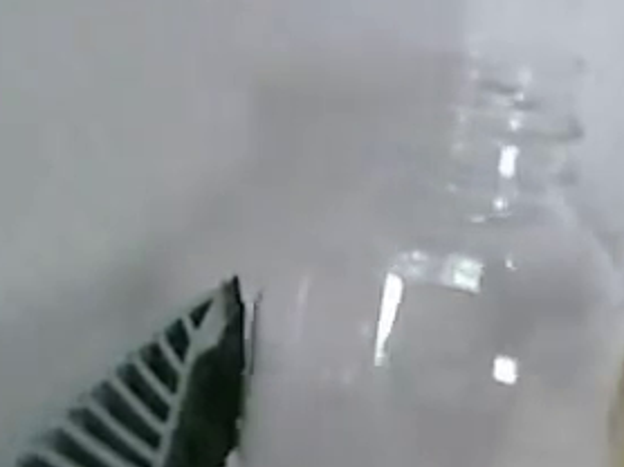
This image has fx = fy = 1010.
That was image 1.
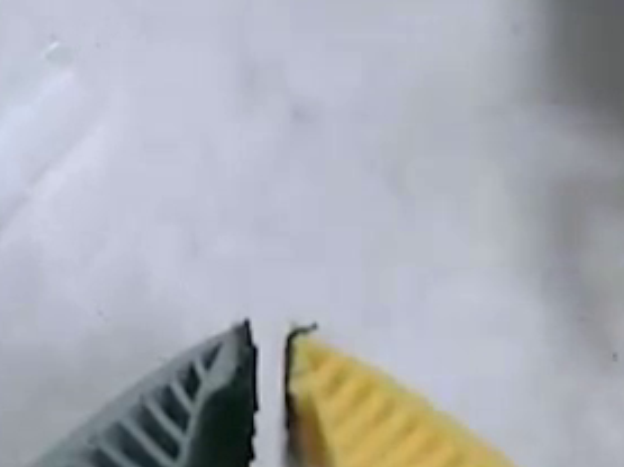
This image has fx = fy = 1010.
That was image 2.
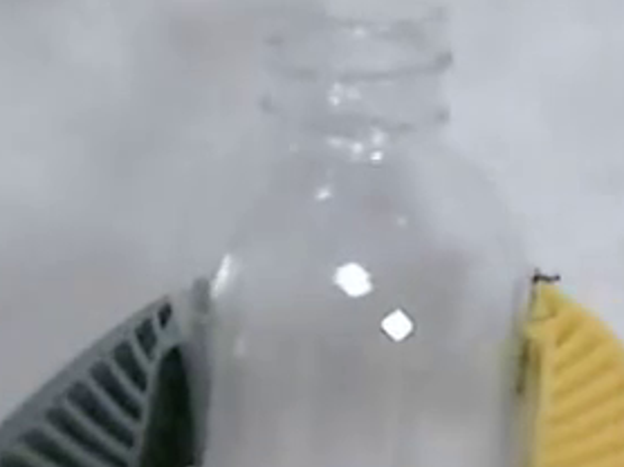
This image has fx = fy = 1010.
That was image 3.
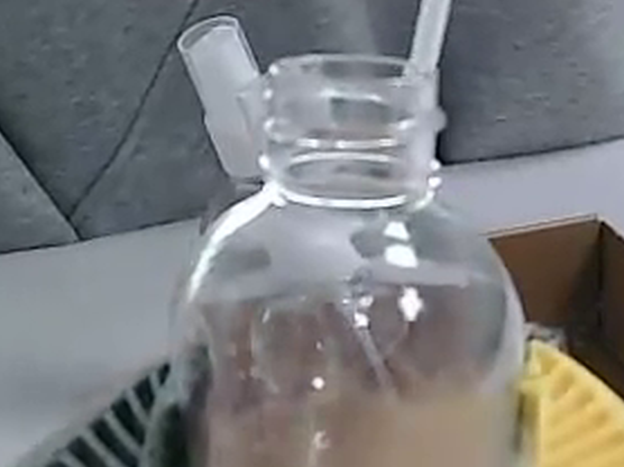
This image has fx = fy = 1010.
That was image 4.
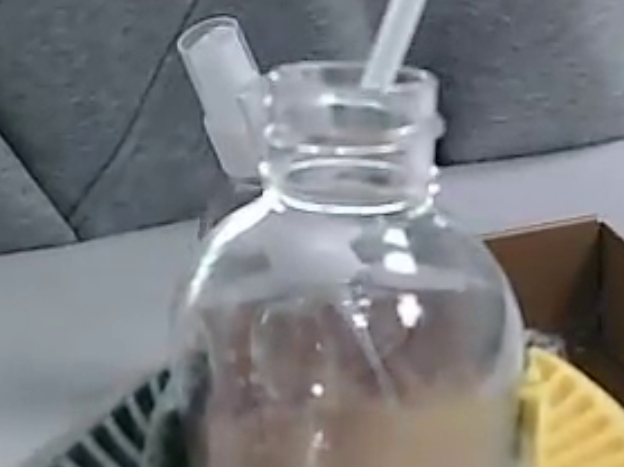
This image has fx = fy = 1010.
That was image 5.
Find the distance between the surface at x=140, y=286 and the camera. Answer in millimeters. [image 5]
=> 441
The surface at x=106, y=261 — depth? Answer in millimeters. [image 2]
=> 212
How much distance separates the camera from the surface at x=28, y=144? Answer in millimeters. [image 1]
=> 142
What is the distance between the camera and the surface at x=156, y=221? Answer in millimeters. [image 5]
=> 463
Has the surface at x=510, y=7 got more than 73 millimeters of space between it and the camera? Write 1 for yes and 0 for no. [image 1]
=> 1
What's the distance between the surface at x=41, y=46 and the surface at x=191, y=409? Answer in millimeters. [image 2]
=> 154
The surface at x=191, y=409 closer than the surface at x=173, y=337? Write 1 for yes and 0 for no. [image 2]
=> 1
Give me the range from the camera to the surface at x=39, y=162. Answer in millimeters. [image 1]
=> 142
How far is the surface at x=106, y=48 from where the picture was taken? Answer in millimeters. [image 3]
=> 141
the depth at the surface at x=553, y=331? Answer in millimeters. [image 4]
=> 361
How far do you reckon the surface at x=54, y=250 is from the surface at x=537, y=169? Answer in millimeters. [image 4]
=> 235
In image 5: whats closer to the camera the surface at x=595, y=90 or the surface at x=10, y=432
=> surface at x=10, y=432
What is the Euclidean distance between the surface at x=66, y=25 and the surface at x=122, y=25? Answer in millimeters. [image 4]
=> 22
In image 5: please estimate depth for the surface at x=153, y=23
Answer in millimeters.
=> 401
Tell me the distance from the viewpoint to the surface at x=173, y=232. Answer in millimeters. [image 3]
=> 147
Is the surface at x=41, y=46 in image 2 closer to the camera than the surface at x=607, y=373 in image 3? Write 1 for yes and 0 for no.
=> 0
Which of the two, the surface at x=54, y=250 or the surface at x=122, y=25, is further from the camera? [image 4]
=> surface at x=54, y=250
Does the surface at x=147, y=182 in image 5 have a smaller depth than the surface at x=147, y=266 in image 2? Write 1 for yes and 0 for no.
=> 0
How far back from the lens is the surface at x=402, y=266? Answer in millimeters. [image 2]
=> 204
